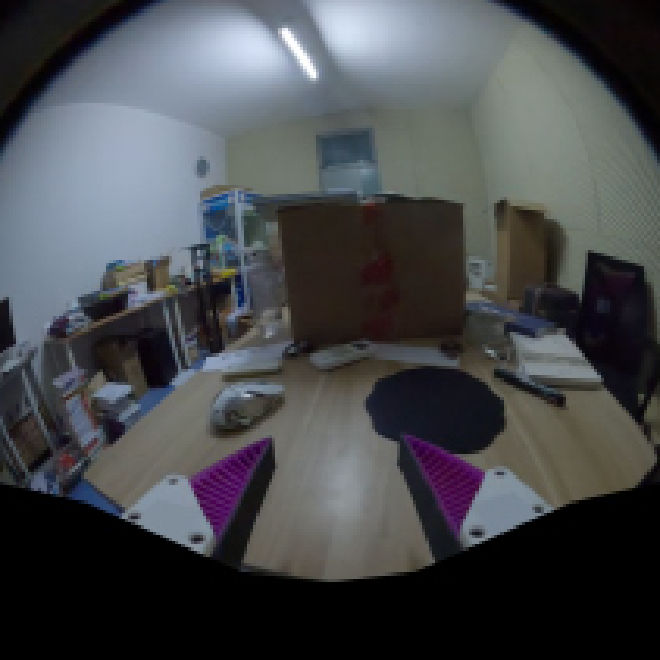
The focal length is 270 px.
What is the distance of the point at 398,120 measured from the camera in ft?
10.272

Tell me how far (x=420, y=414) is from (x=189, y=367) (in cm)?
258.1

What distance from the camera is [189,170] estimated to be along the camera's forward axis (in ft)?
9.578

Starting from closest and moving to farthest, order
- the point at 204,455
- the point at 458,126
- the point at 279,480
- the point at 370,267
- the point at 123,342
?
the point at 279,480
the point at 204,455
the point at 370,267
the point at 123,342
the point at 458,126

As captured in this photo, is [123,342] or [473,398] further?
[123,342]

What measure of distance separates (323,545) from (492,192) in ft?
13.509

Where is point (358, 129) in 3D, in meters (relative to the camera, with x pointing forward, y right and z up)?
(3.316, 0.430, 3.048)

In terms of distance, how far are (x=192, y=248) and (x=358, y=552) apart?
282.0cm

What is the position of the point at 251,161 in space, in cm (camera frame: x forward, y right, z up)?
(376.4, -128.7, 280.1)

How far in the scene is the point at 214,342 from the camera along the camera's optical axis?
8.781 ft

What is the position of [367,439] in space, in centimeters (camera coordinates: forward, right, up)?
(30.5, 4.5, -13.0)

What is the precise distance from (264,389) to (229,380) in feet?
0.473

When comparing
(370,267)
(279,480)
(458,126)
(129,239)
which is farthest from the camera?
(458,126)

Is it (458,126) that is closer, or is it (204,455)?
(204,455)

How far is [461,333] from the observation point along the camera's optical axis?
0.612 meters

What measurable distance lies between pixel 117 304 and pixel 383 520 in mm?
2218

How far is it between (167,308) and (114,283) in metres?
0.599

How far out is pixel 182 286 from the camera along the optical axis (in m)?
2.443

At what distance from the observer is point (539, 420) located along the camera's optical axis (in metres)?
0.267

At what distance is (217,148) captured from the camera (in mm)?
3490

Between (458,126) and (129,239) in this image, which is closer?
(129,239)

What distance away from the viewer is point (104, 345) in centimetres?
161.1

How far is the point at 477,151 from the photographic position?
300.3 cm
